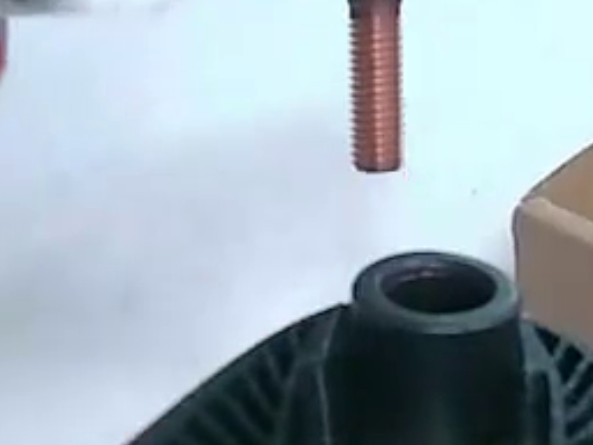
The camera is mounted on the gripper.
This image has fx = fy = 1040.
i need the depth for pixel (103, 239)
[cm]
27.3 cm

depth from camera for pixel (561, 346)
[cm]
11.7 cm

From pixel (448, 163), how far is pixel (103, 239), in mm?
91 mm

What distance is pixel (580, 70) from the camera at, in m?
0.315 m

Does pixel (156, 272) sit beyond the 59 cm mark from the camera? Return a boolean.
false

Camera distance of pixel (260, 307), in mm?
241 mm

